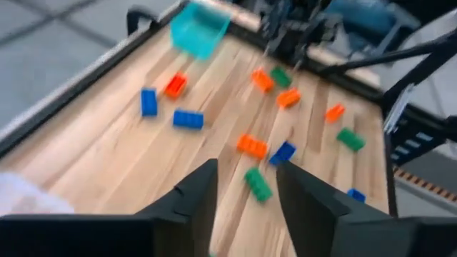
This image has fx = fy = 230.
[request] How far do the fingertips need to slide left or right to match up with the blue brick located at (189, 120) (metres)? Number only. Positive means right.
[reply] -0.098
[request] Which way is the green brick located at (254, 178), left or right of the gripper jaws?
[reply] right
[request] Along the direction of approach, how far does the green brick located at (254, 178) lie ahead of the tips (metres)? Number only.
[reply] 0.296
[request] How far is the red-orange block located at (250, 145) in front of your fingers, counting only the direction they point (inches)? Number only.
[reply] 14.2
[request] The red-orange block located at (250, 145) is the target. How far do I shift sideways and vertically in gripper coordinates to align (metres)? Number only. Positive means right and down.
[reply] 0.032, 0.146
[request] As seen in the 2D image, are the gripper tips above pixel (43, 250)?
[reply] yes
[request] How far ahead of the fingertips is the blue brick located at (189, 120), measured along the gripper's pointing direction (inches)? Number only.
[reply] 14.8
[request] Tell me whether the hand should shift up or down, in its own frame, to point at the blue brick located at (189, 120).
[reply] down
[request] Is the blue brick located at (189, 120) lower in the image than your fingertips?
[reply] no
